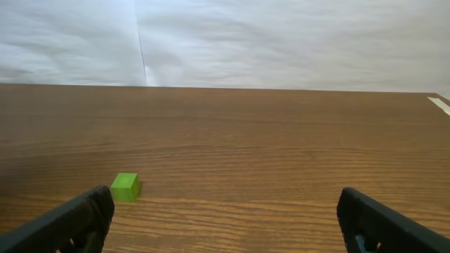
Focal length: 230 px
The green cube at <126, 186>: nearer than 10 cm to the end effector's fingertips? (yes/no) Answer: No.
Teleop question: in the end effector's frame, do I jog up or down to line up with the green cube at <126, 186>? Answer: Down.
